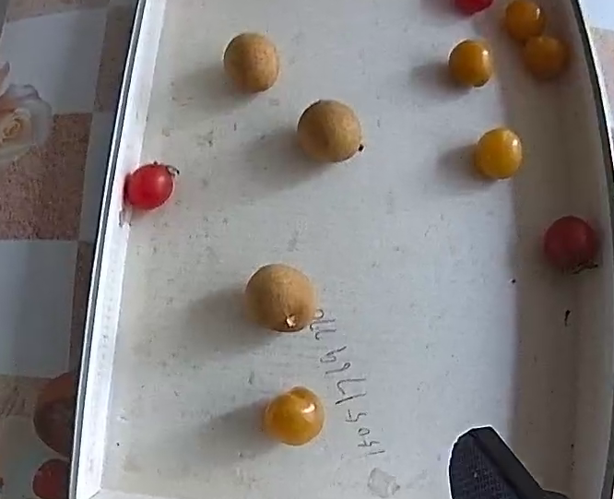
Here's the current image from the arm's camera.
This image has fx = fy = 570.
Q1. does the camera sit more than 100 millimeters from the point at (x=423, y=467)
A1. Yes

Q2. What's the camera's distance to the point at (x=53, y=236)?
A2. In this image, the depth of the point at (x=53, y=236) is roughly 235 millimeters.

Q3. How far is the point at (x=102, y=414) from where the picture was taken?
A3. The point at (x=102, y=414) appears at a camera distance of 211 millimeters.

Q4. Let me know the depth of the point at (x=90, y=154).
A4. Along the camera's viewing axis, the point at (x=90, y=154) is 245 millimeters out.

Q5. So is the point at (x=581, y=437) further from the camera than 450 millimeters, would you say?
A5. No

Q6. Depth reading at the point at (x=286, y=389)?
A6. The point at (x=286, y=389) is at a depth of 220 millimeters.

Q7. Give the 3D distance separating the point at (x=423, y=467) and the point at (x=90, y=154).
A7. The actual distance between the point at (x=423, y=467) and the point at (x=90, y=154) is close to 199 millimeters.

